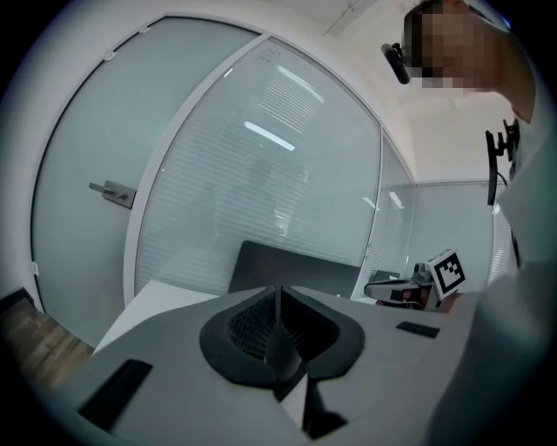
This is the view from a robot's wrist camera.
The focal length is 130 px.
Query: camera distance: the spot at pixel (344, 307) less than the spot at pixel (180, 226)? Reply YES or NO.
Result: YES
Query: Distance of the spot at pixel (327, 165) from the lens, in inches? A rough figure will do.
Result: It's roughly 25 in from the lens.
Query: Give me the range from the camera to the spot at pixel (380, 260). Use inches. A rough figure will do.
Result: The camera is 38 in from the spot at pixel (380, 260).
